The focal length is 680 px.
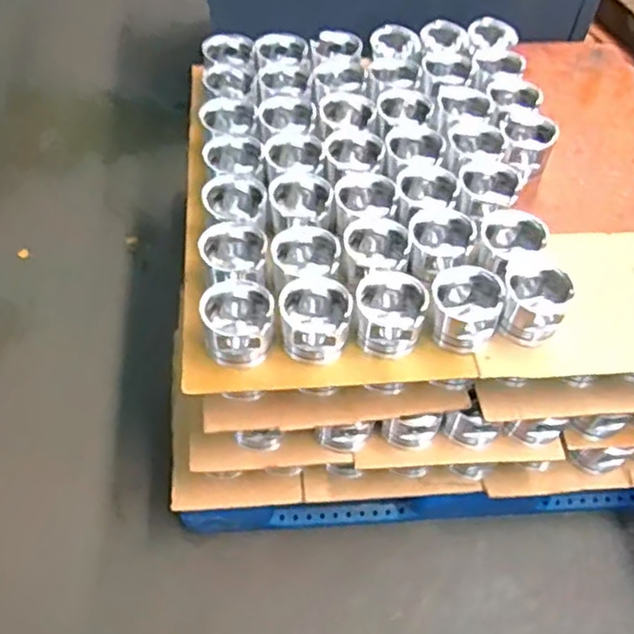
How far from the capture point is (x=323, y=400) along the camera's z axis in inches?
46.60

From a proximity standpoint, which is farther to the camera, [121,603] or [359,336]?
[121,603]

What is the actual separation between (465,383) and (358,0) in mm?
1088

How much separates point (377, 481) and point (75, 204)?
116.4 cm

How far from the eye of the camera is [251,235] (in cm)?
115.3

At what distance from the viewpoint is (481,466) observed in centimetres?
132.2

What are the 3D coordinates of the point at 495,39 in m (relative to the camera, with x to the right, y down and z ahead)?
(0.408, -0.635, 1.546)

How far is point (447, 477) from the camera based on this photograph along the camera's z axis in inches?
52.93

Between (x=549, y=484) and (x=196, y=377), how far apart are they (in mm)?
743

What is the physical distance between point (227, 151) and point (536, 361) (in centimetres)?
68.3

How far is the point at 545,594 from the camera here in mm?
1351

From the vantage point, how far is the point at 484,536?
143.0 cm

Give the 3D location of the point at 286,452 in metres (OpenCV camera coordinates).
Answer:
(-0.056, 0.250, 1.248)

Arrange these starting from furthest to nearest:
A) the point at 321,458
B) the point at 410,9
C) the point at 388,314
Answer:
1. the point at 410,9
2. the point at 321,458
3. the point at 388,314

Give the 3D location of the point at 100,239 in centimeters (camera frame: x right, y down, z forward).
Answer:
(-59.1, -21.3, 184.5)

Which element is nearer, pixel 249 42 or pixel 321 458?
pixel 321 458

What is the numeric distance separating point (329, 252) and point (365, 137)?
0.304 meters

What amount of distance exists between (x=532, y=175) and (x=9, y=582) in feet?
4.379

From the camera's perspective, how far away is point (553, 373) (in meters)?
1.119

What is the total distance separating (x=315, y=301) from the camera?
1.096m

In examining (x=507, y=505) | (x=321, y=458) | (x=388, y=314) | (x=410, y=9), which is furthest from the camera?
(x=410, y=9)

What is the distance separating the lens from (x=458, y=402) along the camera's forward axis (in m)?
1.194
